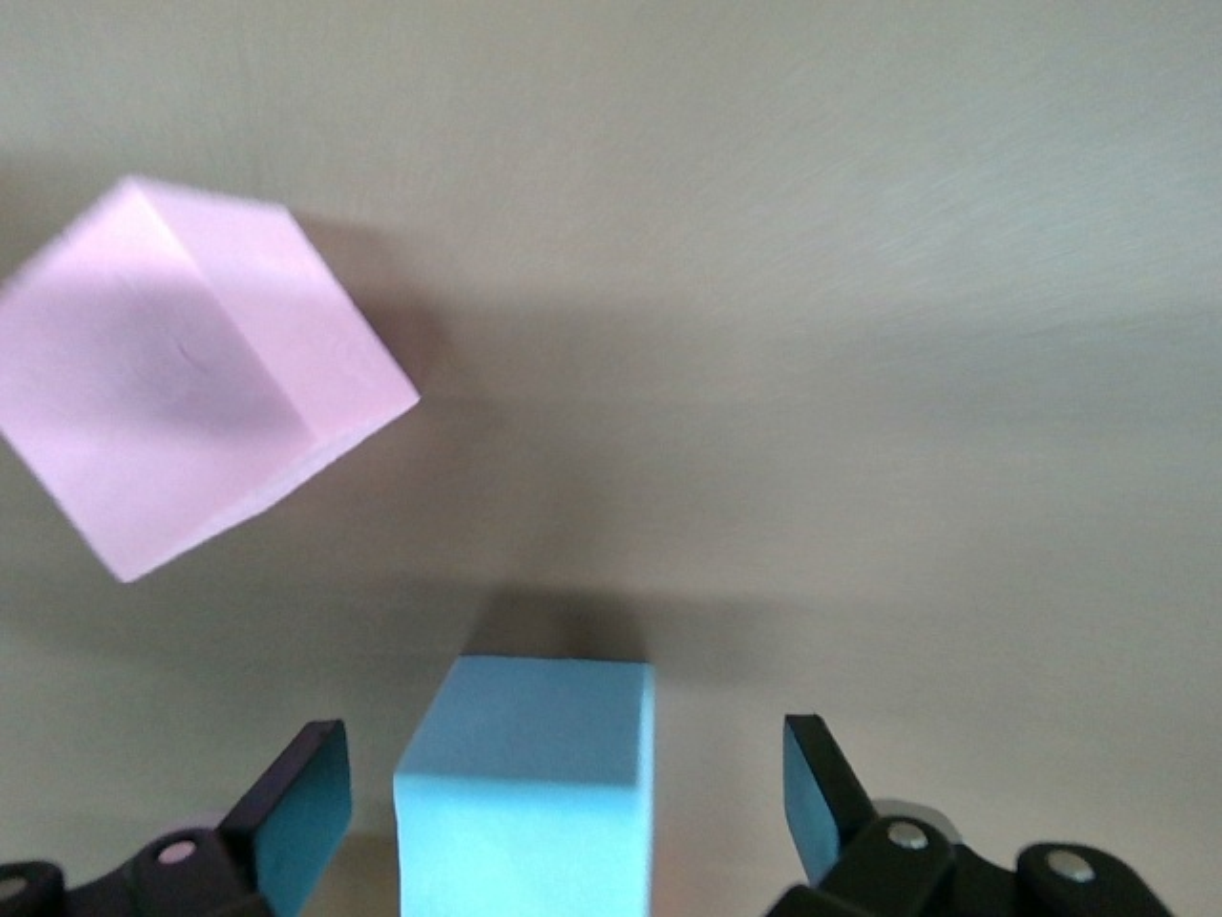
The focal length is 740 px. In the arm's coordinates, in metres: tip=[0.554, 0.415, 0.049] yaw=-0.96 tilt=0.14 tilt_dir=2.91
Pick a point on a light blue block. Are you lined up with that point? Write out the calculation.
Light blue block: at (531, 774)
Spot straight below the gripper: (596, 623)
Error right in the image ≈ -0.008 m
Error up in the image ≈ -0.010 m
Image right, in the arm's axes = (cos(yaw), sin(yaw)) = (cos(-0.96), sin(-0.96)) = (0.574, -0.819)
Image up, in the arm's axes = (-sin(yaw), cos(yaw)) = (0.819, 0.574)
Move = error right × image right + error up × image up = -0.008 × (0.574, -0.819) + (-0.010) × (0.819, 0.574) = (-0.013, 0.001) m
Goal = tip + move = (0.554, 0.415) + (-0.013, 0.001) = (0.541, 0.416) m
Length of the move = √((-0.013)² + 0.001²) = 0.013 m
Lined up (within 0.02 m)? 0.013 < 0.02, so yes
